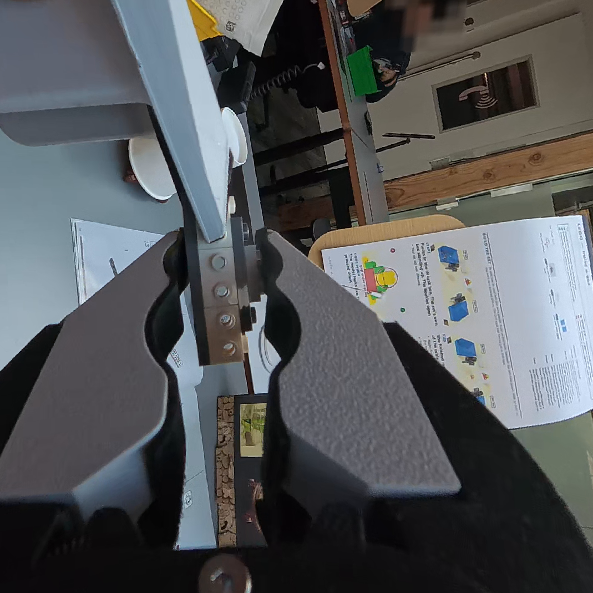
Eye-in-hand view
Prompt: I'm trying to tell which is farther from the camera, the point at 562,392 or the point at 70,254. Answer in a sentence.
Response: Given the point at 562,392 and the point at 70,254, the farther one from the lens is the point at 562,392.

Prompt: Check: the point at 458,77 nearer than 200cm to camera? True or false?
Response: false

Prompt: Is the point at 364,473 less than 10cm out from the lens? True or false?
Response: true

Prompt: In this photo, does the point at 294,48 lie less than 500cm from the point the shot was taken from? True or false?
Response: true

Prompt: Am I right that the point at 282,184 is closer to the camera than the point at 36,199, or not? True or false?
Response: false

